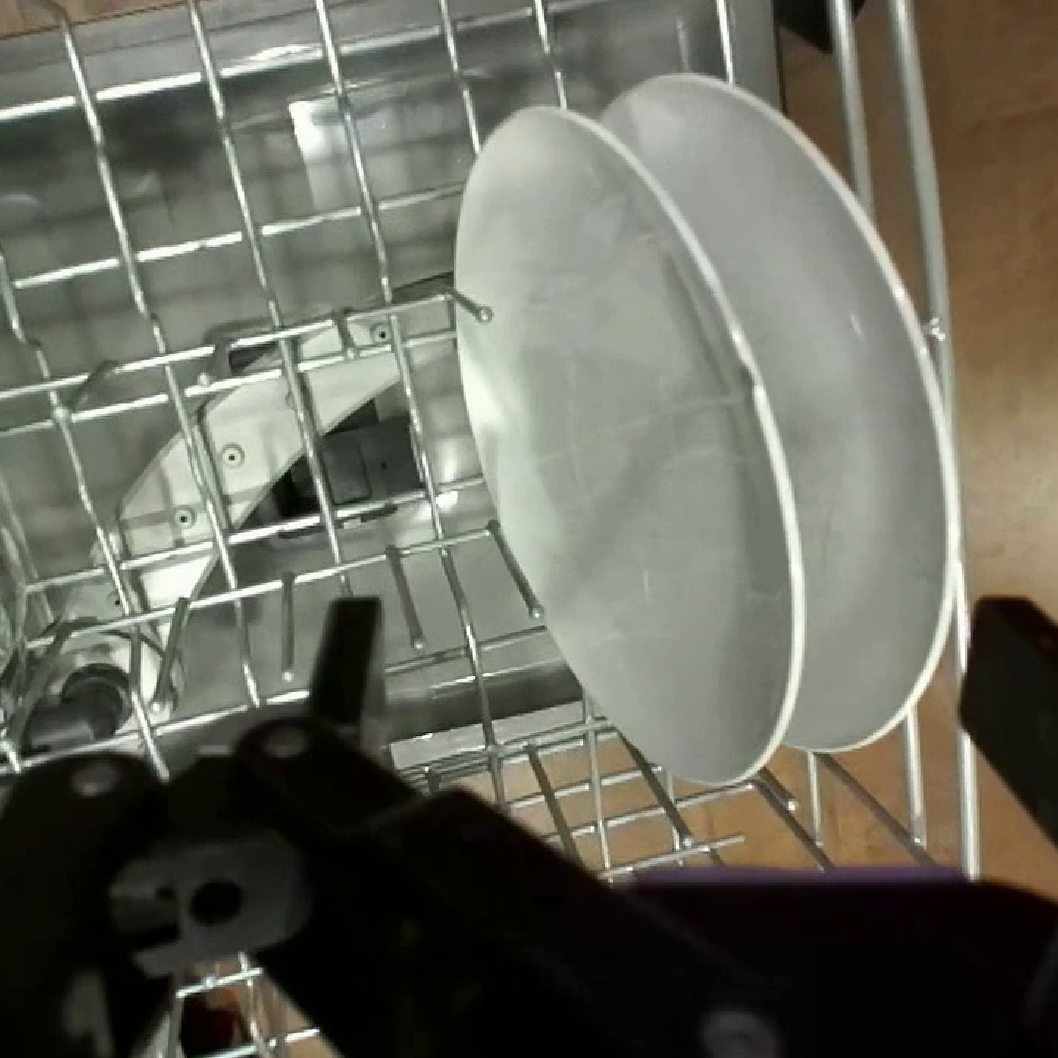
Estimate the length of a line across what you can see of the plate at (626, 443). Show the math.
Actual size ≈ 18.9 cm
Opposite edges: (527, 109), (729, 780)
Size in pixels = √((729 − 527)² + (780 − 109)²) = 701 px
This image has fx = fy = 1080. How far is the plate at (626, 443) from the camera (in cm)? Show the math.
Depth = focal length × actual size ÷ size in pixels = 1080 × 18.9 ÷ 701 = 29.1 cm
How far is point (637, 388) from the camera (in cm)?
29.2
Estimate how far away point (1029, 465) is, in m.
1.091
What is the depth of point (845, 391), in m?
0.254
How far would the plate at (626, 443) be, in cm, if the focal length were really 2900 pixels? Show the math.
Depth = focal length × actual size ÷ size in pixels = 2900 × 18.9 ÷ 701 = 78.2 cm
